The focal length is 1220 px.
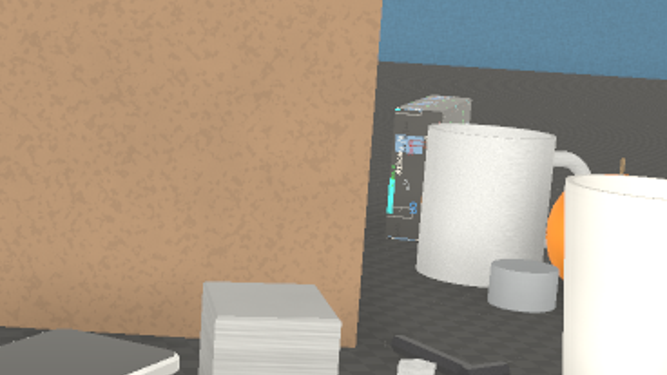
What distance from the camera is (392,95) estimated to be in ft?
7.853

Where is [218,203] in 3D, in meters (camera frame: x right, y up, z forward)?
(-0.054, -0.008, 0.578)

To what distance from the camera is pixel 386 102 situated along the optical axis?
219.5cm

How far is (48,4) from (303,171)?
5.41 inches

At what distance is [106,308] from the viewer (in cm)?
58.4

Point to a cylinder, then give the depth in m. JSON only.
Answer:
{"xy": [522, 285], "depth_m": 0.685}

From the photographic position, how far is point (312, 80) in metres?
0.571

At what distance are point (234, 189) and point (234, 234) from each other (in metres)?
0.022

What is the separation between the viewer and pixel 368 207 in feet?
3.335

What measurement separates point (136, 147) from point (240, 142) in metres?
0.048

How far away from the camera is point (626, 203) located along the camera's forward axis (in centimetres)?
44.4

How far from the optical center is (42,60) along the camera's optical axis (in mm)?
567

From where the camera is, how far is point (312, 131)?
1.883 ft

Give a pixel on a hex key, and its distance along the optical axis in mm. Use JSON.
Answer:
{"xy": [450, 365], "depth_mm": 551}

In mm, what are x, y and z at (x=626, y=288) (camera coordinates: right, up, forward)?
(109, -38, 450)
